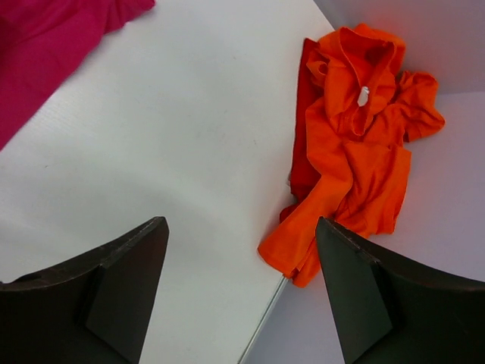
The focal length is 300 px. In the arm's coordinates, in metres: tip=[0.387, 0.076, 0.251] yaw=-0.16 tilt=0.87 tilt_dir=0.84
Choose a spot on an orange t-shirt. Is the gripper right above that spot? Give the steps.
Orange t-shirt: at (356, 152)
Going straight down, the gripper lands at: (131, 170)
Gap right in the image ≈ 0.322 m
Gap up in the image ≈ 0.013 m
Image right, in the arm's axes = (cos(yaw), sin(yaw)) = (cos(-0.16), sin(-0.16)) = (0.987, -0.159)
Image up, in the arm's axes = (-sin(yaw), cos(yaw)) = (0.159, 0.987)
Move = gap right × image right + gap up × image up = 0.322 × (0.987, -0.159) + 0.013 × (0.159, 0.987) = (0.320, -0.038) m
New position = tip + move = (0.387, 0.076) + (0.320, -0.038) = (0.707, 0.038) m
Distance to move = √(0.320² + (-0.038)²) = 0.322 m
Lined up (within 0.02 m)? 0.322 ≥ 0.02, so no
